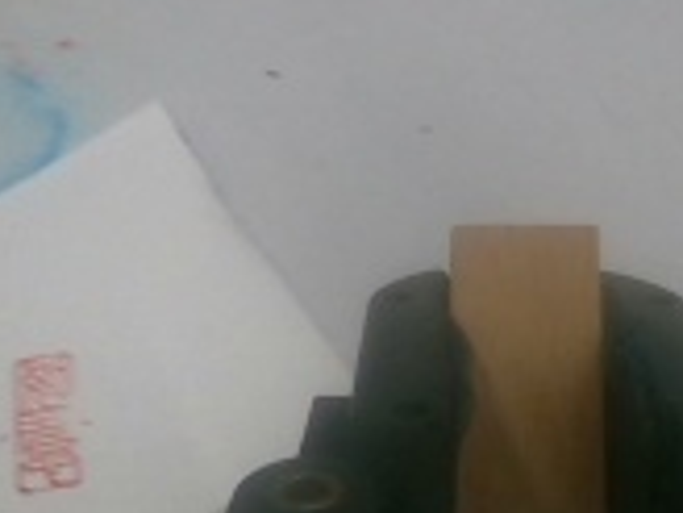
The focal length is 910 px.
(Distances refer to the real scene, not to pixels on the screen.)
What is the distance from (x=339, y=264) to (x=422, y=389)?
14.3cm

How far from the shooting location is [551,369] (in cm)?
9.5

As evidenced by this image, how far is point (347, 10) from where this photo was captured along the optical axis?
271 millimetres

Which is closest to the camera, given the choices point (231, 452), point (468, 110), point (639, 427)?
point (639, 427)

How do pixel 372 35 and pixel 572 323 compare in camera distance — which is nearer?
pixel 572 323

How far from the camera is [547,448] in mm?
93

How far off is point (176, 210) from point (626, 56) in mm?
136

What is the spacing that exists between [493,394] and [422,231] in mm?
137

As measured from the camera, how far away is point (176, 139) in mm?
243

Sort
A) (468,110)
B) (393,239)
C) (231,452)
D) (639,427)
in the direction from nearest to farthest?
(639,427)
(231,452)
(393,239)
(468,110)

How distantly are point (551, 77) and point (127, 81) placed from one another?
0.384ft

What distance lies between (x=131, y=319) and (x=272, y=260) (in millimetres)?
36

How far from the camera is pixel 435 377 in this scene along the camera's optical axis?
85 millimetres

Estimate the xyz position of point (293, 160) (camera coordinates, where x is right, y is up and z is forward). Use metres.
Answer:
(-0.012, 0.025, 0.243)

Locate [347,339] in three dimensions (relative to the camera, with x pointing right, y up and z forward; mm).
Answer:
(2, -20, 215)

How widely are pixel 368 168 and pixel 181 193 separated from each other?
0.048 meters

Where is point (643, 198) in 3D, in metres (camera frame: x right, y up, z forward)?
(0.081, 0.016, 0.236)

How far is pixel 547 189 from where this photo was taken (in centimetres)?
23.7

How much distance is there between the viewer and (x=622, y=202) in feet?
0.771

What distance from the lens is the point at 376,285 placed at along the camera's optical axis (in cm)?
22.3

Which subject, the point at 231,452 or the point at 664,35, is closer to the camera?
the point at 231,452

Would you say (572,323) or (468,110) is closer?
(572,323)

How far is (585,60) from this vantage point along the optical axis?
261mm
